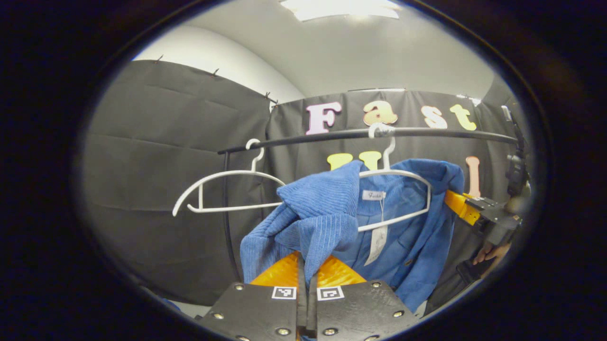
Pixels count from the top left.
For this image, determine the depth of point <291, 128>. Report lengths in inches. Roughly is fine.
~46 inches.
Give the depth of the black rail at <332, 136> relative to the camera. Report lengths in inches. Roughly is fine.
~11 inches.
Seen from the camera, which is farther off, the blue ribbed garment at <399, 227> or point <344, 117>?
Point <344, 117>.
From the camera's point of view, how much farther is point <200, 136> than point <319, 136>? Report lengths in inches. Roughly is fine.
~19 inches.
